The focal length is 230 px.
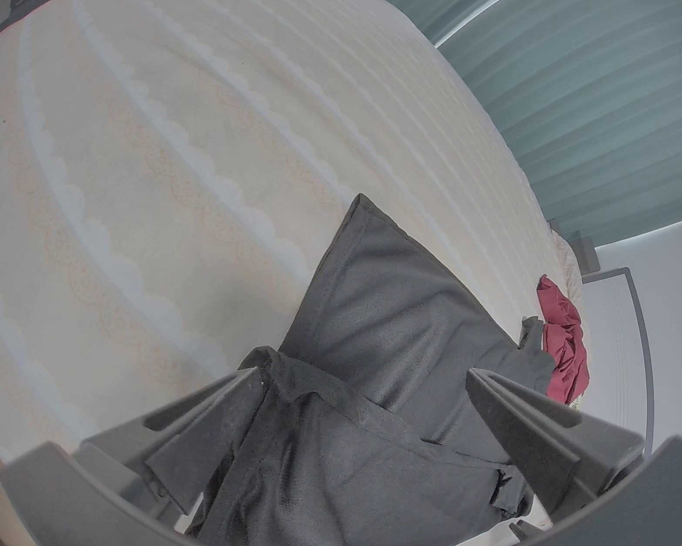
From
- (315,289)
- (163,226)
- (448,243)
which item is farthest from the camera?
(448,243)

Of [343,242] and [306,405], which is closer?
[306,405]

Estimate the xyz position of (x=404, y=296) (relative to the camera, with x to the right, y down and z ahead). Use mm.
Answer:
(54, 21, 187)

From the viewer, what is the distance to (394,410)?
15.4 centimetres

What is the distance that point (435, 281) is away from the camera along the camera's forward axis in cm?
21.1

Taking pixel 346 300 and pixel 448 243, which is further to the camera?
pixel 448 243

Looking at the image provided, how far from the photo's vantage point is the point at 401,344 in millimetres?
175

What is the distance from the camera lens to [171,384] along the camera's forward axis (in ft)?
0.31

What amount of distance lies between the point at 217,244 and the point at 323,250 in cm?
7.1

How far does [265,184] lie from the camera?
14.7cm

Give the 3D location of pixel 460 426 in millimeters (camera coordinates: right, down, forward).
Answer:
(123, 165, 193)

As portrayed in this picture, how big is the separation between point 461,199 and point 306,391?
33.7cm

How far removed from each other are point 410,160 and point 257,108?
18.9 centimetres

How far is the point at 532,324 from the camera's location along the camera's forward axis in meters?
0.35

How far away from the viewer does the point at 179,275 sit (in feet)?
0.36

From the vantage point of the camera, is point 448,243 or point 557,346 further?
point 557,346

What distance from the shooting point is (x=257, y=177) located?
145 mm

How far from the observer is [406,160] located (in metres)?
0.25

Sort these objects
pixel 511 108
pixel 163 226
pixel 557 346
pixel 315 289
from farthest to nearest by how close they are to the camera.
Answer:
pixel 511 108
pixel 557 346
pixel 315 289
pixel 163 226

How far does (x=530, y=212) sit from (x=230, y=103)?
998 millimetres

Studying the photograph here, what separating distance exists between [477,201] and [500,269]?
0.429 feet

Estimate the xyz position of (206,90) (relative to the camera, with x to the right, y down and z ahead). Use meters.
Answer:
(-0.109, -0.141, 0.132)

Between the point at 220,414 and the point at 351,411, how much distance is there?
0.09 m
